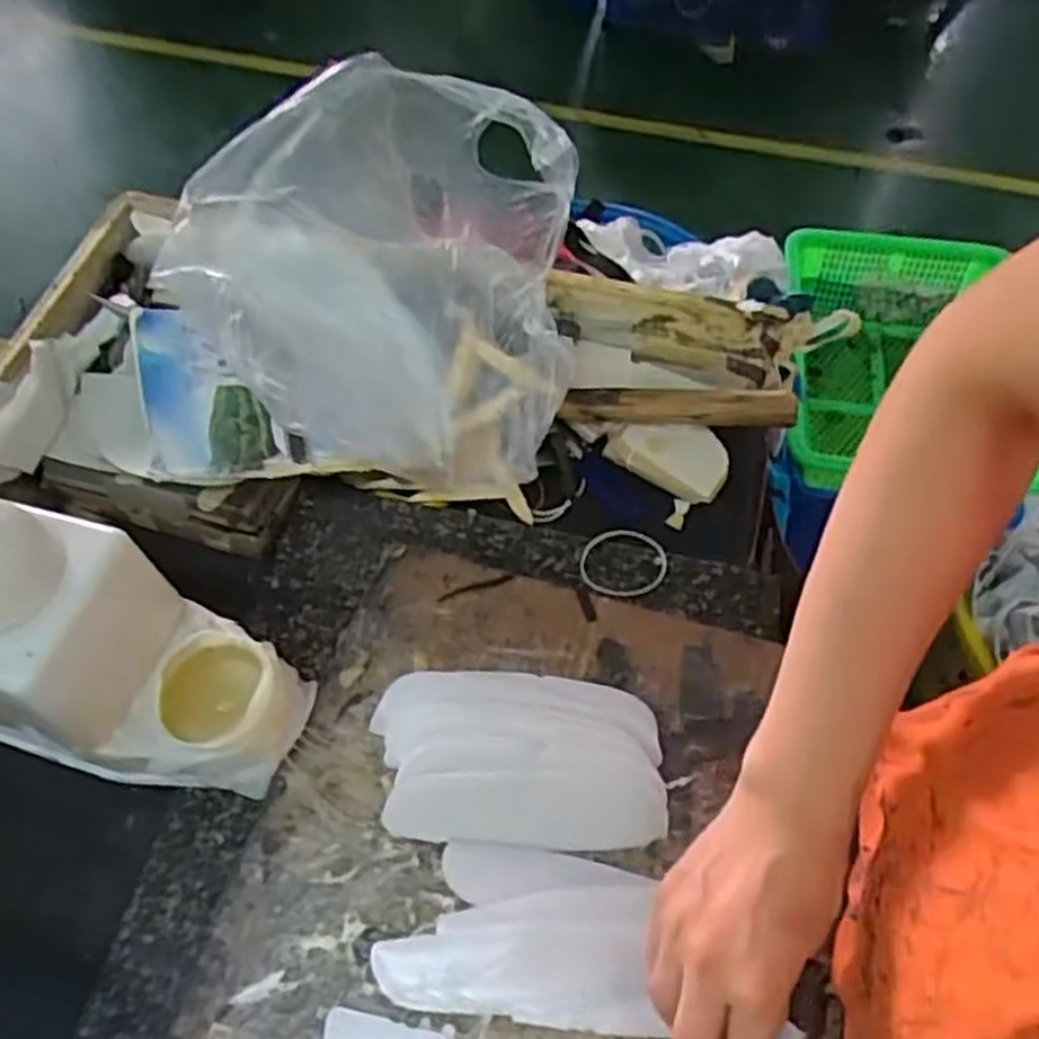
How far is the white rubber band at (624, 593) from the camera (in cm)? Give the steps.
Edge pixels: (578, 564), (668, 564)
True span: about 6.3 cm
Span in pixels = 668 - 578 = 90 px
Focal length: about 900 px
Distance = focal length * true span / span in pixels = 900 * 6.3 / 90 = 63.0 cm
